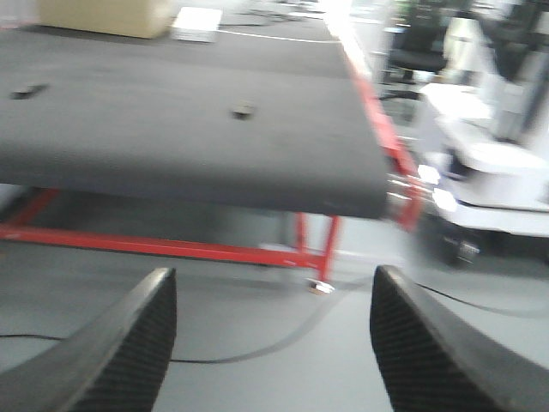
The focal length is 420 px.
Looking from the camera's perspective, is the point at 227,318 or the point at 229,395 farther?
the point at 227,318

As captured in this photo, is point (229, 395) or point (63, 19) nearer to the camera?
point (229, 395)

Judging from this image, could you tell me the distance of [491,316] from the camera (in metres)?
1.687

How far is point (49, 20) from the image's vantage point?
155.1 centimetres

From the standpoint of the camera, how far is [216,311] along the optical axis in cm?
150.3

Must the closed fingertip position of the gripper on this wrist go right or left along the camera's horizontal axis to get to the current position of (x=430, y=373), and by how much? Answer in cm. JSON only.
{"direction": "right", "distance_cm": 3.0}

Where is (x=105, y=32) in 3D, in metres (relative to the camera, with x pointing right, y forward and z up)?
(-0.610, 1.538, 0.578)

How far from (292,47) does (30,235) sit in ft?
4.050

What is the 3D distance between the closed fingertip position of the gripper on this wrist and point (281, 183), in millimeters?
631

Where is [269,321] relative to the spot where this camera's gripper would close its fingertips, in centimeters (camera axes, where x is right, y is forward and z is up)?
(-1.6, 136.8, -42.4)

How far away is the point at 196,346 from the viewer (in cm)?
136.1

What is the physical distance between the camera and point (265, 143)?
804mm

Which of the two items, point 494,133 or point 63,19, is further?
point 494,133

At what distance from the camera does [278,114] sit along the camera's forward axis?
0.945m

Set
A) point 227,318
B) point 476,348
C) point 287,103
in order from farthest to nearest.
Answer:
point 227,318 > point 287,103 > point 476,348

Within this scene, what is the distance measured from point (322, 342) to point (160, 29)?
128.8 cm

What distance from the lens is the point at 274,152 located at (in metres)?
0.781

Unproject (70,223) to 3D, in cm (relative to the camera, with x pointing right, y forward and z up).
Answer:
(-88.3, 184.8, -13.6)

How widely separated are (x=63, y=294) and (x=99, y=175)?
3.137 ft

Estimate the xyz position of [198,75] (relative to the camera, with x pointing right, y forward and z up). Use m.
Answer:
(-0.202, 1.130, 0.310)

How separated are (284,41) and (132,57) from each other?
2.250 ft

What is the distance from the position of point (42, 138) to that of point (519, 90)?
1753 mm

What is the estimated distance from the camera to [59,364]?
0.233 feet

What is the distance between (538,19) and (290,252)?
1273 mm

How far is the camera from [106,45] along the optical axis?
131.9cm

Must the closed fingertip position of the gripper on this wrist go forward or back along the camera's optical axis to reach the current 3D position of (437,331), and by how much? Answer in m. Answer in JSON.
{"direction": "back", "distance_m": 0.037}

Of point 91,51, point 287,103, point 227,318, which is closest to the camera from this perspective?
point 287,103
